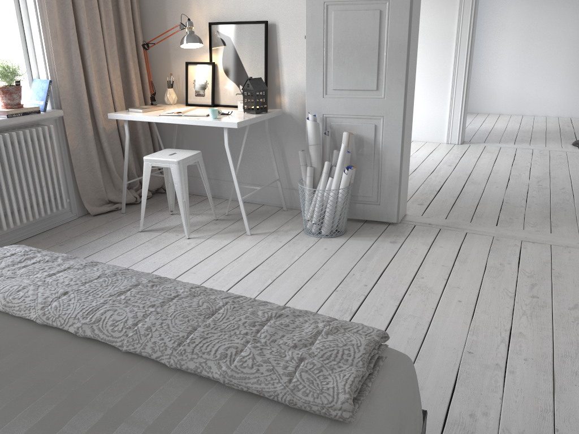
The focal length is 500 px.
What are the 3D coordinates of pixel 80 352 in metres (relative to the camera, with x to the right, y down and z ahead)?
(-0.51, 0.34, 1.23)

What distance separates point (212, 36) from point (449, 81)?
11.1ft

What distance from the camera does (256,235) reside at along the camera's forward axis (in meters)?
3.44

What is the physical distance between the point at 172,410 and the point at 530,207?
3601 mm

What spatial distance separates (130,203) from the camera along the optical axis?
13.6ft

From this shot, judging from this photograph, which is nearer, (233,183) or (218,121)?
(218,121)

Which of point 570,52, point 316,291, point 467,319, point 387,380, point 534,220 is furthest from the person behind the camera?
point 570,52

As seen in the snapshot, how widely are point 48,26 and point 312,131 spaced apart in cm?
192

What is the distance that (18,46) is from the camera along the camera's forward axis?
3.37m

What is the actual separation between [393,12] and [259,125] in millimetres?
1285

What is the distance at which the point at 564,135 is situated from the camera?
6648mm

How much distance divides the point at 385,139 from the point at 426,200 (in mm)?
931

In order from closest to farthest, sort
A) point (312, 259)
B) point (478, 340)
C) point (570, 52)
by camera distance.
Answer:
point (478, 340) < point (312, 259) < point (570, 52)

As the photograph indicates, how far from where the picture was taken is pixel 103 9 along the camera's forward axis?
3.64 meters

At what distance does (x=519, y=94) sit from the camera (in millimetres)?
8222

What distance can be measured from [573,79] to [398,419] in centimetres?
834

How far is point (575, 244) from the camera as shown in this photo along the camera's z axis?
3211mm

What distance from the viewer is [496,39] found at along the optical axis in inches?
319

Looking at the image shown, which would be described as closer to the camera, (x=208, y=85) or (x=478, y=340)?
(x=478, y=340)

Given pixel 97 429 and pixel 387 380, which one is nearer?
pixel 97 429

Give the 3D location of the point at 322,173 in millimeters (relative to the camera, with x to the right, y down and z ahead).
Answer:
(224, -290, 3454)

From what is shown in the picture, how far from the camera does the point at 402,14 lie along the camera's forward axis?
10.2 feet

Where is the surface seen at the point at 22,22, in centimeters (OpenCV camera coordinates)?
(-178, -129, 334)
